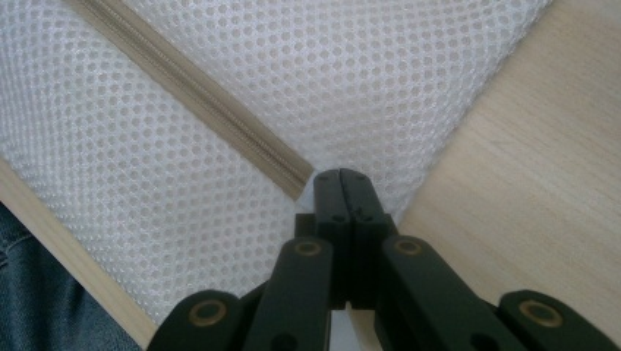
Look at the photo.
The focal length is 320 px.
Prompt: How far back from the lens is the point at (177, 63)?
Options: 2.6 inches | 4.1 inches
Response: 4.1 inches

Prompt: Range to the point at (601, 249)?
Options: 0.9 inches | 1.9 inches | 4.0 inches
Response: 4.0 inches

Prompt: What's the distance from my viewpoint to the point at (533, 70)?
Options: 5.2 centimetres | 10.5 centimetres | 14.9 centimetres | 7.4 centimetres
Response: 10.5 centimetres

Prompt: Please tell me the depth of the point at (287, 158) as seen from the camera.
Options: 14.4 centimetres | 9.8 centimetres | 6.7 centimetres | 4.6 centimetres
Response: 9.8 centimetres

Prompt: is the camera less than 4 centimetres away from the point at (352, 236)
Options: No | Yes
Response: No

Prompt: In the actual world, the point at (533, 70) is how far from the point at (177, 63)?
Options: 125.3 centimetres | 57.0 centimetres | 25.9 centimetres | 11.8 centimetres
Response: 11.8 centimetres

